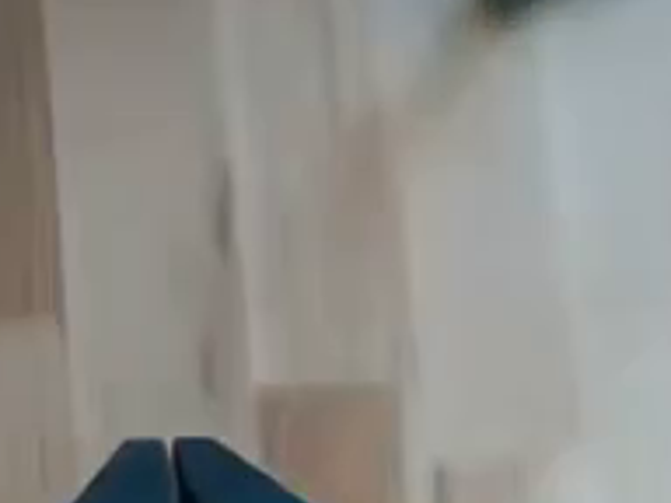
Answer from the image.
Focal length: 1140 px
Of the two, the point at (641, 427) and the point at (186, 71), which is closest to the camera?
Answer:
The point at (186, 71)
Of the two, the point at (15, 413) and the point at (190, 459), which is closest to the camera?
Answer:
The point at (190, 459)
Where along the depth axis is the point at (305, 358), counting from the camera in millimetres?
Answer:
About 278 millimetres
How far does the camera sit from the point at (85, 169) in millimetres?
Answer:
About 260 millimetres
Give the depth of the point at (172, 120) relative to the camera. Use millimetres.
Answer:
About 272 millimetres
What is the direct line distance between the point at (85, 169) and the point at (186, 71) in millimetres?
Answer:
About 36 millimetres
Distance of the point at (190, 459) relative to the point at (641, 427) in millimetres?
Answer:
About 240 millimetres
